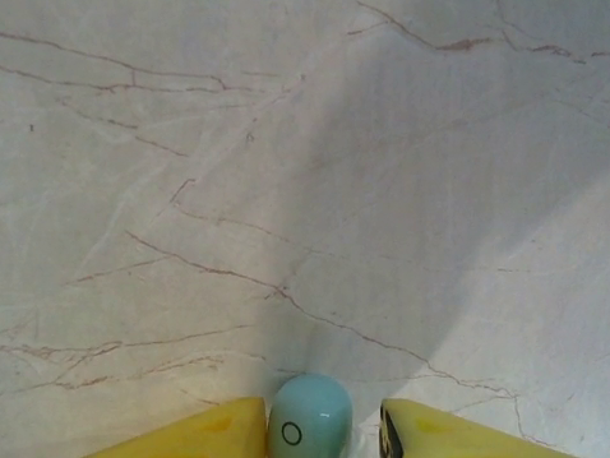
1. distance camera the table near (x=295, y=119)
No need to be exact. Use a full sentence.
Seen from the camera, the table near (x=295, y=119) lies at a depth of 8 centimetres.
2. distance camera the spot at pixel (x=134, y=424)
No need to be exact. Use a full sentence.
Seen from the camera, the spot at pixel (x=134, y=424) lies at a depth of 9 centimetres.
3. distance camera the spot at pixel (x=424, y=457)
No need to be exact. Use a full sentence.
Seen from the camera, the spot at pixel (x=424, y=457) lies at a depth of 7 centimetres.
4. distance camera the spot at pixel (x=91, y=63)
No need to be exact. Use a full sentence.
Seen from the camera, the spot at pixel (x=91, y=63) lies at a depth of 7 centimetres.
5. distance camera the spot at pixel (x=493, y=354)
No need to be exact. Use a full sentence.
Seen from the camera, the spot at pixel (x=493, y=354) lies at a depth of 12 centimetres.
